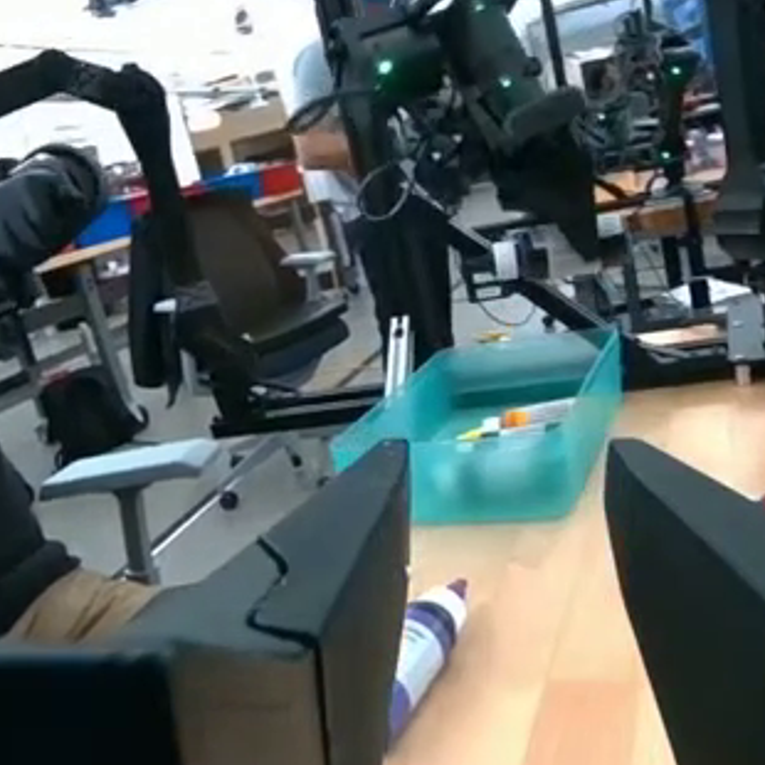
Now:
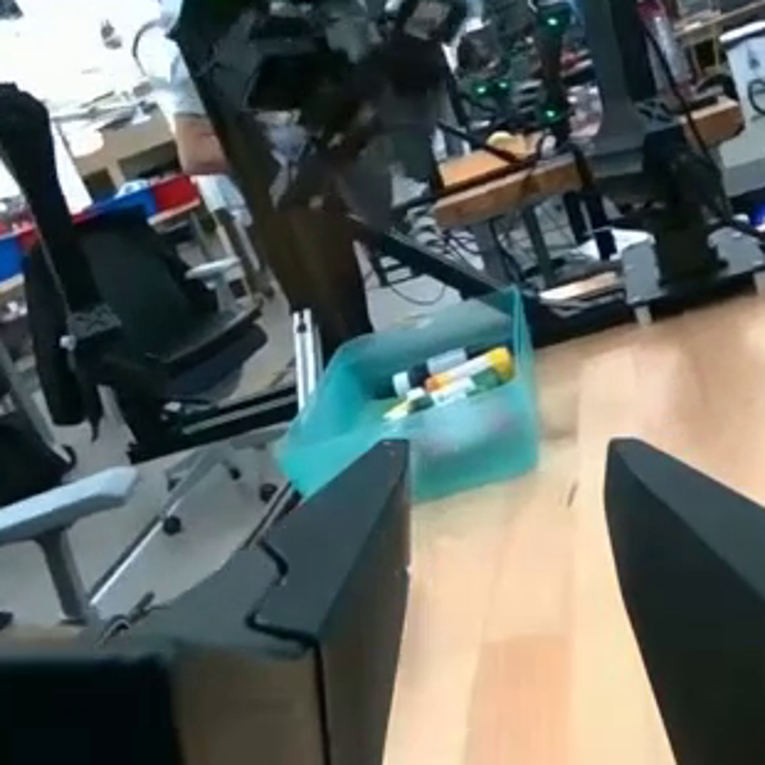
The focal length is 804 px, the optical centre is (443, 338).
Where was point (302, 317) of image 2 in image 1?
[400, 322]
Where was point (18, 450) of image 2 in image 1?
[97, 403]
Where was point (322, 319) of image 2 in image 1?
[418, 327]
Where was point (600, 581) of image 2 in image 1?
hidden
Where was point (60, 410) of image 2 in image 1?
[143, 372]
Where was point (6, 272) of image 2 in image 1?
[113, 233]
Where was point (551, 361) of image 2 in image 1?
[640, 405]
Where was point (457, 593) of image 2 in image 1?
[524, 624]
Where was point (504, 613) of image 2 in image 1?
[570, 653]
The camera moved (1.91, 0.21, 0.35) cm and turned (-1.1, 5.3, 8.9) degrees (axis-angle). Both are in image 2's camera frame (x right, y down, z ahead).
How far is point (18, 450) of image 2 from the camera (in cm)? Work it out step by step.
Match in image 1: (97, 403)
Lens distortion: small
Corrected for the turn = (97, 403) rotated by (1.1, -5.3, -8.9) degrees = (20, 451)
Parallax in x = 20 - 18 = 2 px, too small to triangulate
Depth ≈ 375.5 cm
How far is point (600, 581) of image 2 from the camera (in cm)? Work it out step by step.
Match in image 1: hidden, so can't triangulate
Depth ≈ 41.1 cm
